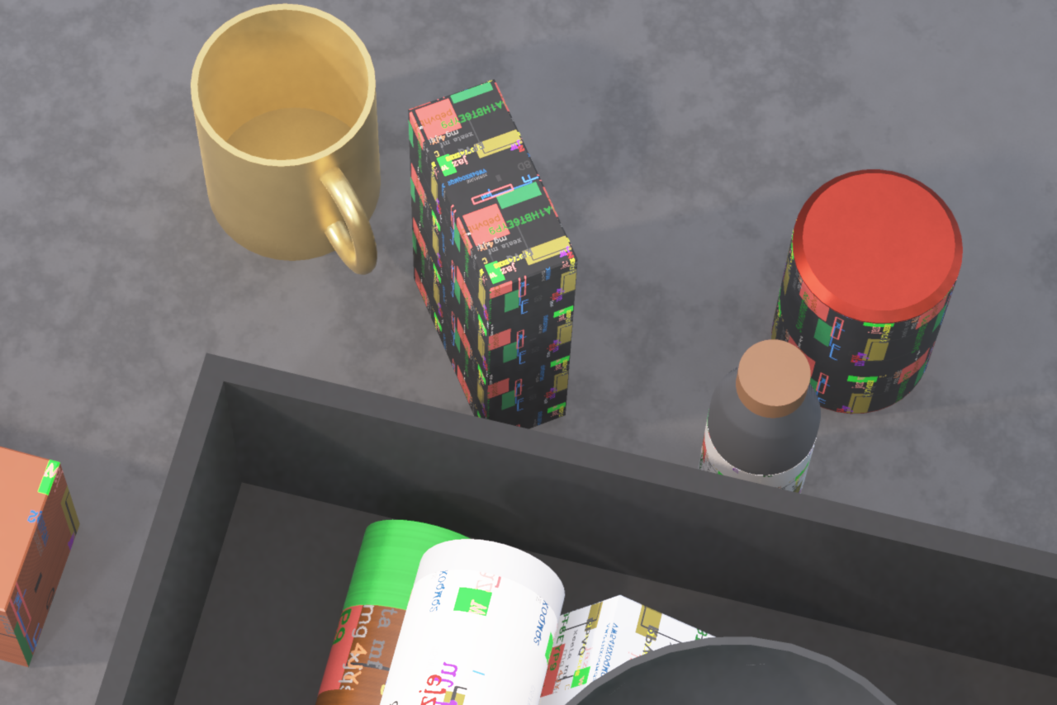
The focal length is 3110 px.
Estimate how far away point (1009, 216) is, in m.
1.47
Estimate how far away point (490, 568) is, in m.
1.27
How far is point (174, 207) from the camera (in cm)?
146.5
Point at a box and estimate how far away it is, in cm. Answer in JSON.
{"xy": [491, 257], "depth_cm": 127.1}
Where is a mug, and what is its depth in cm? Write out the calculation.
Location: (287, 112)
Edges: (199, 146), (378, 136)
Size in pixels = sqrt((378 - 199)^2 + (146 - 136)^2) = 179 px
True size: about 8.0 cm
Distance = focal length * true size / size in pixels = 3110 * 8.0 / 179 = 139.0 cm
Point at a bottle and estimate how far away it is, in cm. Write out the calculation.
Location: (763, 418)
Edges: (712, 398), (819, 423)
Size in pixels = sqrt((819 - 712)^2 + (423 - 398)^2) = 110 px
True size: about 4.6 cm
Distance = focal length * true size / size in pixels = 3110 * 4.6 / 110 = 130.1 cm
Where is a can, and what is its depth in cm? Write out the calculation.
Location: (868, 286)
Edges: (784, 267), (944, 315)
Size in pixels = sqrt((944 - 784)^2 + (315 - 267)^2) = 167 px
True size: about 7.2 cm
Distance = focal length * true size / size in pixels = 3110 * 7.2 / 167 = 134.1 cm
